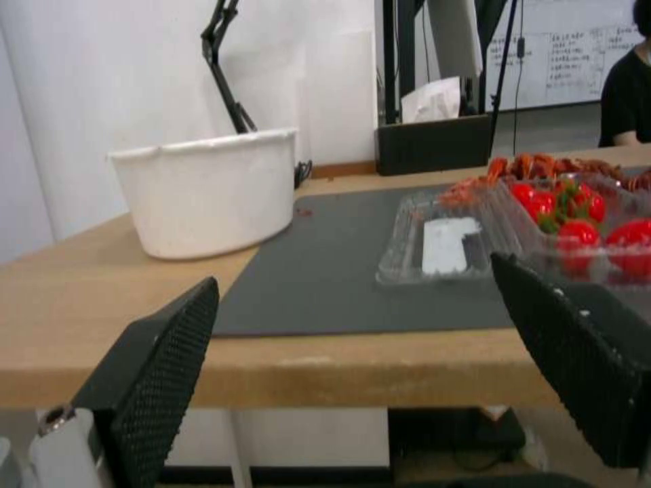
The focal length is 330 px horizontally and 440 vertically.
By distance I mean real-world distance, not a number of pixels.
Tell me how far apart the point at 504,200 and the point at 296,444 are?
0.925 metres

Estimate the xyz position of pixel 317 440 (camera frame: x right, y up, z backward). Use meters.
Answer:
(-0.021, -0.463, -1.044)

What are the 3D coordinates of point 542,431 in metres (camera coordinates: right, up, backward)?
(0.750, -0.476, -1.119)

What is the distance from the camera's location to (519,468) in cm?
102.3

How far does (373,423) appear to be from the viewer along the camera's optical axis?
100.4 centimetres

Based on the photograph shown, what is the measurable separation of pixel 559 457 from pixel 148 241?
1.266 meters

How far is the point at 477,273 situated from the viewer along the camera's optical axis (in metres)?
0.244

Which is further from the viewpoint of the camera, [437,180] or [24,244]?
[24,244]

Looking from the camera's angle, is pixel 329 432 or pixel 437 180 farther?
pixel 329 432

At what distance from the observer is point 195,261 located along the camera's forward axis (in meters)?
0.374

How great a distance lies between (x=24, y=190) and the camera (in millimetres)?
842

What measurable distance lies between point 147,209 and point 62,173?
0.763 m

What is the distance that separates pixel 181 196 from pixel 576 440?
133.5 centimetres

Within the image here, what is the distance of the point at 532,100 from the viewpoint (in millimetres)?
2334

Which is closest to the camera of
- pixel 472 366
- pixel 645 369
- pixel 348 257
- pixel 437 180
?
pixel 645 369

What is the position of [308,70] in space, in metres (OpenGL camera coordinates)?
(-0.035, 0.306, -0.755)

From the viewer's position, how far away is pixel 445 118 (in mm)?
703

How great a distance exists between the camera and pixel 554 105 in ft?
7.646

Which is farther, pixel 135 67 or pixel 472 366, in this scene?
pixel 135 67

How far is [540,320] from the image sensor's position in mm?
94

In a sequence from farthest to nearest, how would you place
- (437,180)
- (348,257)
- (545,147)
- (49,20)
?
(545,147), (49,20), (437,180), (348,257)

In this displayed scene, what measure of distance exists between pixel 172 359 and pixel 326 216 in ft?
1.265

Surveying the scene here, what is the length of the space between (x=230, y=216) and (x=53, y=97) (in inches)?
32.44
